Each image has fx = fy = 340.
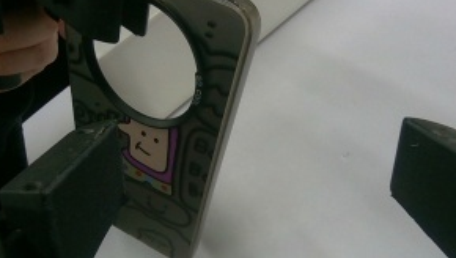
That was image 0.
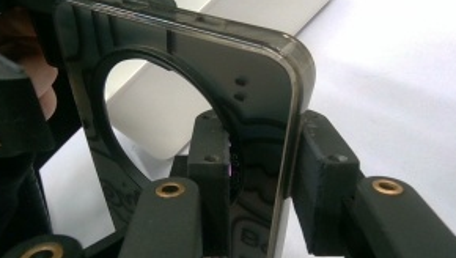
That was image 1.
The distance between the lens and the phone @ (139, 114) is 30.1 centimetres.
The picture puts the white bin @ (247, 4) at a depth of 31.1 centimetres.
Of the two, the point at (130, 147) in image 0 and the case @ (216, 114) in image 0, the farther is the point at (130, 147) in image 0.
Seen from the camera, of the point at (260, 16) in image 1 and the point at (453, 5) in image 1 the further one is the point at (260, 16) in image 1.
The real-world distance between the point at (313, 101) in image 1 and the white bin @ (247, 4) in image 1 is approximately 10.6 centimetres.
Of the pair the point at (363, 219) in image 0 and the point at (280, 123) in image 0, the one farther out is the point at (280, 123) in image 0.
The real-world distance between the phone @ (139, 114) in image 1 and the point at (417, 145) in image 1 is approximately 21.8 centimetres.
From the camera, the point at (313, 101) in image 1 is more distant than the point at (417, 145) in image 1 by 7.6 centimetres.
